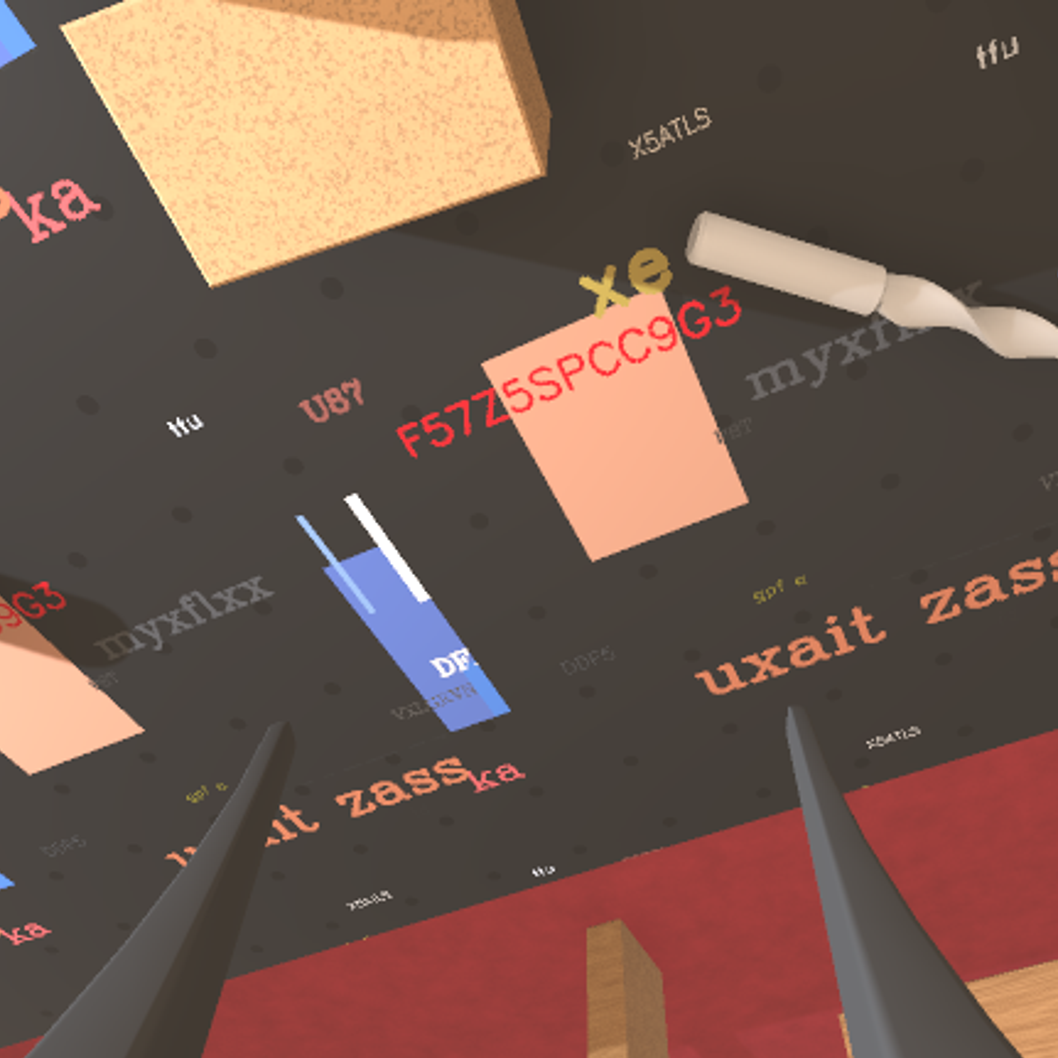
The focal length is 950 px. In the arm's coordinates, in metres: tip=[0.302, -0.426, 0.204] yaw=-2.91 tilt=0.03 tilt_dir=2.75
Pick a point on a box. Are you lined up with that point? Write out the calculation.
Box: pixel (315, 116)
Where the gripper would land: (555, 278)
Gap right in the image: about -0.038 m
Gap up in the image: about 0.049 m
Image right, in the arm's axes = (cos(yaw), sin(yaw)) = (cos(-2.91), sin(-2.91)) = (-0.973, -0.230)
Image up, in the arm's axes = (-sin(yaw), cos(yaw)) = (0.230, -0.973)
Move = gap right * image right + gap up * image up = -0.038 * (-0.973, -0.230) + 0.049 * (0.230, -0.973) = (0.048, -0.039) m
Goal = tip + move = (0.302, -0.426) + (0.048, -0.039) = (0.350, -0.465) m
Length of the move = sqrt(0.048^2 + (-0.039)^2) = 0.062 m
Lined up (within 0.02 m)? 0.062 >= 0.02, so no
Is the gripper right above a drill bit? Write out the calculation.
Drill bit: pixel (870, 288)
Where the gripper would land: (555, 278)
Gap right in the image: about 0.078 m
Gap up in the image: about -0.002 m
Image right, in the arm's axes = (cos(yaw), sin(yaw)) = (cos(-2.91), sin(-2.91)) = (-0.973, -0.230)
Image up, in the arm's axes = (-sin(yaw), cos(yaw)) = (0.230, -0.973)
Move = gap right * image right + gap up * image up = 0.078 * (-0.973, -0.230) + (-0.002) * (0.230, -0.973) = (-0.076, -0.016) m
Goal = tip + move = (0.302, -0.426) + (-0.076, -0.016) = (0.226, -0.442) m
Length of the move = sqrt((-0.076)^2 + (-0.016)^2) = 0.078 m
Lined up (within 0.02 m)? 0.078 >= 0.02, so no
